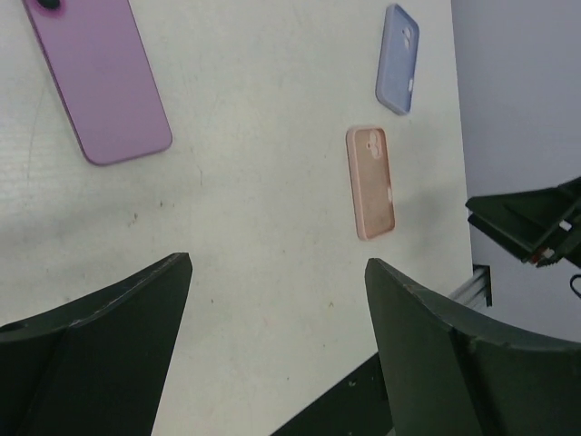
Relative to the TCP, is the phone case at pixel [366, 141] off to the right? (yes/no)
Yes
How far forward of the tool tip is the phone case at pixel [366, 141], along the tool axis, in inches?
12.4 in
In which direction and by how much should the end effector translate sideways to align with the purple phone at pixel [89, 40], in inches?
Left: 5.8 in
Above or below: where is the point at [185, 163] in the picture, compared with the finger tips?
Above
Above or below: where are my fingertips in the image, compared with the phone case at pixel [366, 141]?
Below
